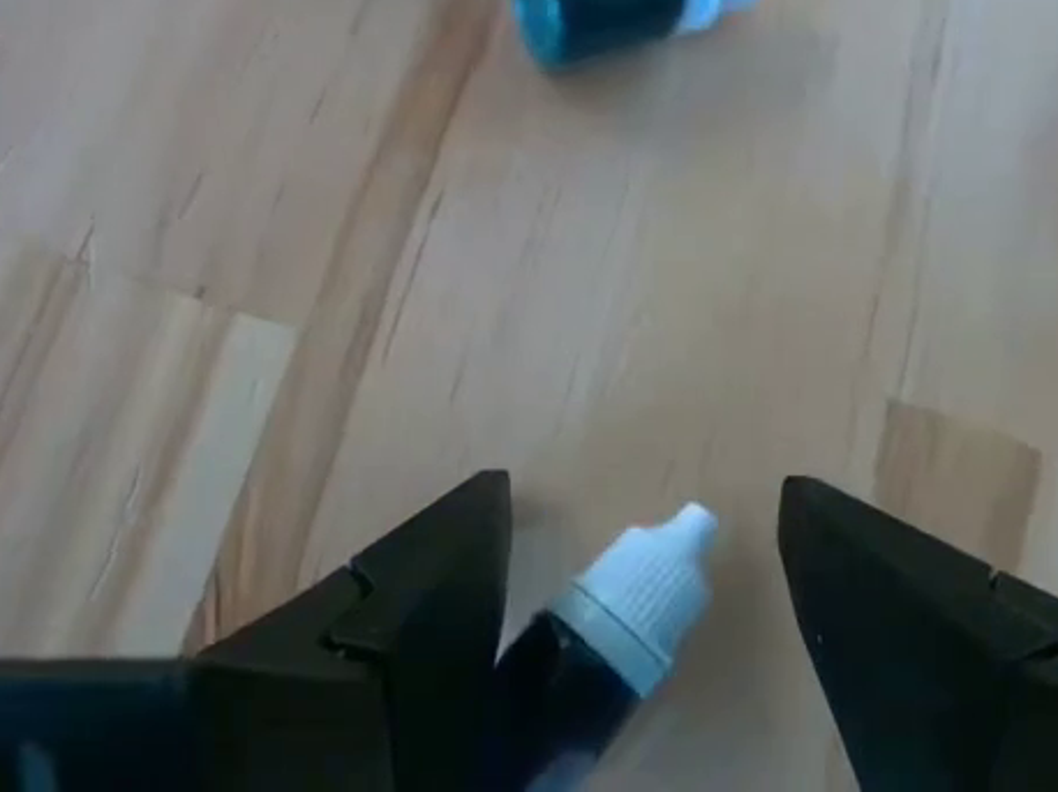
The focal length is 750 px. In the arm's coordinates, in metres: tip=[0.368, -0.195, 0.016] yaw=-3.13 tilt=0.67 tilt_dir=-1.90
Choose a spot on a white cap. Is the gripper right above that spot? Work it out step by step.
White cap: at (620, 608)
Spot straight below the gripper: (653, 515)
Gap right in the picture: about -0.007 m
Gap up in the picture: about -0.014 m
Picture right, in the arm's axes = (cos(yaw), sin(yaw)) = (cos(-3.13), sin(-3.13)) = (-1.000, -0.012)
Picture up, in the arm's axes = (-sin(yaw), cos(yaw)) = (0.012, -1.000)
Move = gap right * picture right + gap up * picture up = -0.007 * (-1.000, -0.012) + (-0.014) * (0.012, -1.000) = (0.007, 0.014) m
Target = tip + move = (0.368, -0.195) + (0.007, 0.014) = (0.375, -0.181) m
Distance to move = sqrt(0.007^2 + 0.014^2) = 0.016 m
Lined up (within 0.02 m)? 0.016 < 0.02, so yes
